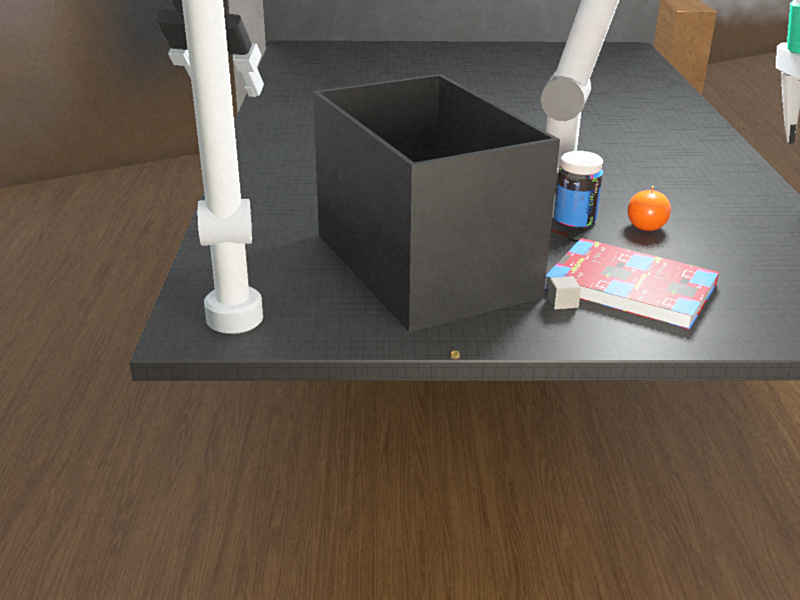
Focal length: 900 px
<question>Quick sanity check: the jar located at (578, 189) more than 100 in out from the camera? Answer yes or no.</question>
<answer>no</answer>
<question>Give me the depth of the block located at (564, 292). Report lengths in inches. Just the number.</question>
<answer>46</answer>
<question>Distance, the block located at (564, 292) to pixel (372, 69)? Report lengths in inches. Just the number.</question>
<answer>44</answer>
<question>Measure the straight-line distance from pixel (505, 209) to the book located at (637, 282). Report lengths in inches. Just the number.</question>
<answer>9</answer>
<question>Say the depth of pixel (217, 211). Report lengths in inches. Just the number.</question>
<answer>41</answer>
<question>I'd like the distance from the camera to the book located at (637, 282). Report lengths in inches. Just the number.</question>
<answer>47</answer>
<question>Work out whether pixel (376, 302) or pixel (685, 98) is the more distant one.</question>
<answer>pixel (685, 98)</answer>
